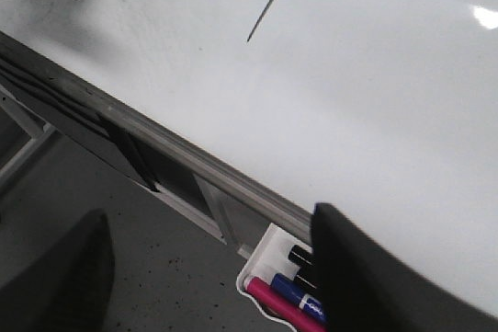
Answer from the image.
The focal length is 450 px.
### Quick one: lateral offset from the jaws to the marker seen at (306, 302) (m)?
0.090 right

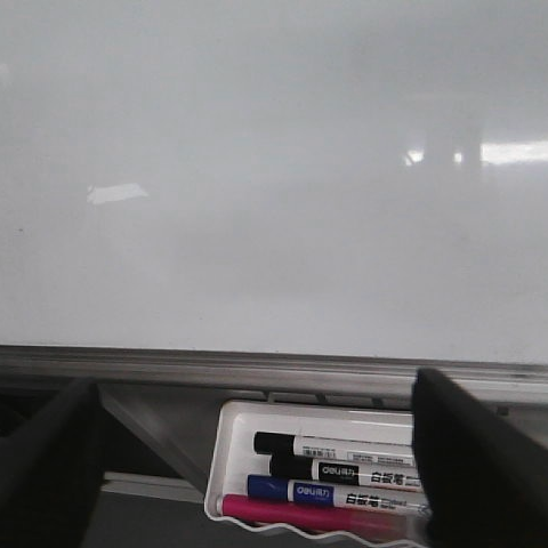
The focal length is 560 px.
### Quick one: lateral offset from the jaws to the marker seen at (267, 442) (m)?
0.012 right

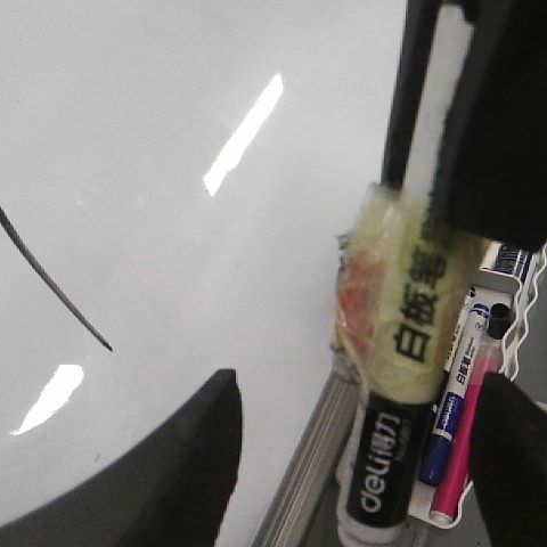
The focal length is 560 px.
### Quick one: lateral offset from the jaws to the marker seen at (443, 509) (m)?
0.059 right

